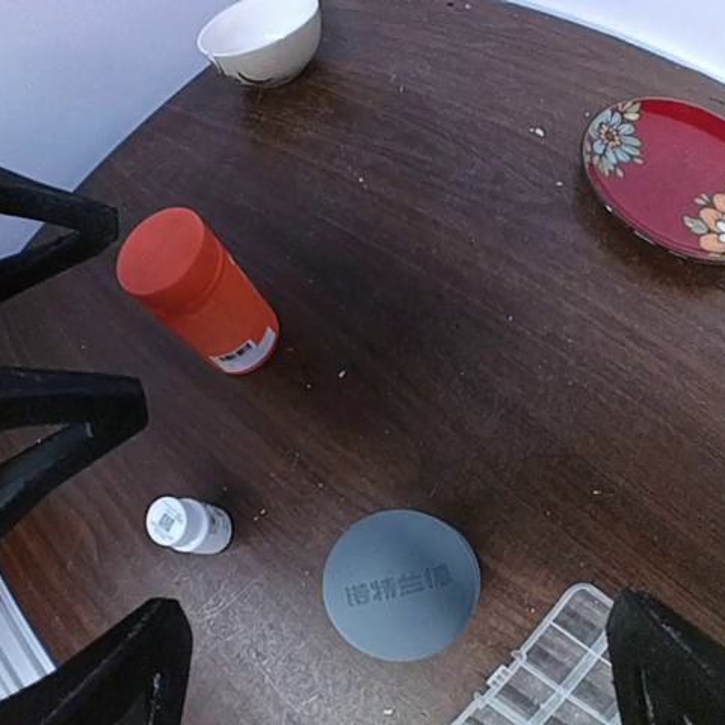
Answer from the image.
Which way should a virtual pan shift the view, left or right, so that the orange-red bottle at [174, 268] drifts toward the centre?
left
If the camera were pointing due south, would the orange-red bottle at [174, 268] be east or west of the grey cap at [402, 574]?
east
